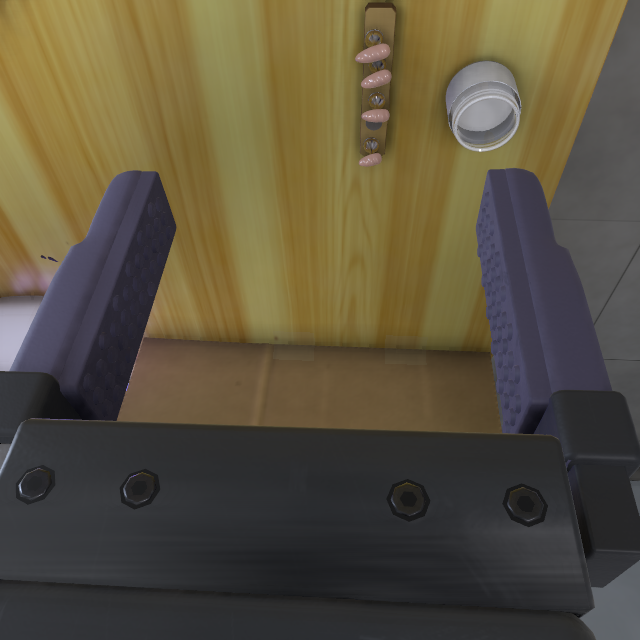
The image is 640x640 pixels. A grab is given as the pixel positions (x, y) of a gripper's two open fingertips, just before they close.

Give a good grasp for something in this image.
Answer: [[367, 167], [373, 115]]

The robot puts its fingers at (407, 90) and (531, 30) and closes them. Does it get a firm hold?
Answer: No

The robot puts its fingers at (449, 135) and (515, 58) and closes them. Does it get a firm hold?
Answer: Yes

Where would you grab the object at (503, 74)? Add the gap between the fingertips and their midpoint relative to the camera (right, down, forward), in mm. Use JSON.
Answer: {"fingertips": [[434, 114], [533, 83]], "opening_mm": 67, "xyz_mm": [111, -151, 394]}

